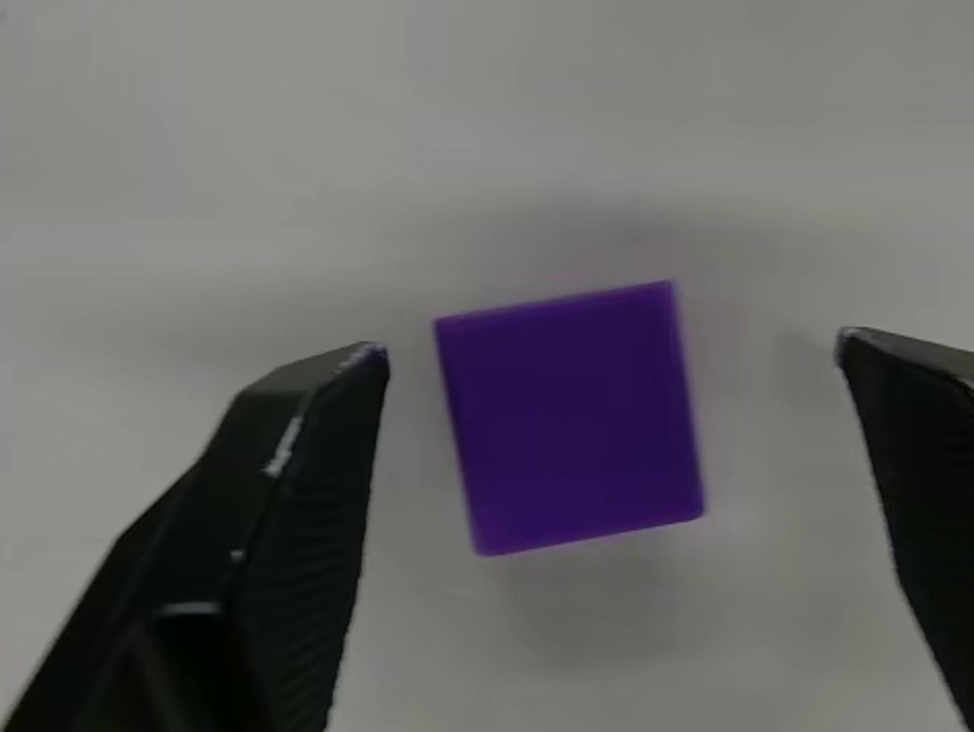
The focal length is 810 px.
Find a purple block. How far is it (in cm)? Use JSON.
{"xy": [568, 391], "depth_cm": 9.6}
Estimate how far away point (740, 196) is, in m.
0.12
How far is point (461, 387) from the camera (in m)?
0.10
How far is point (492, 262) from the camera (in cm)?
11.5
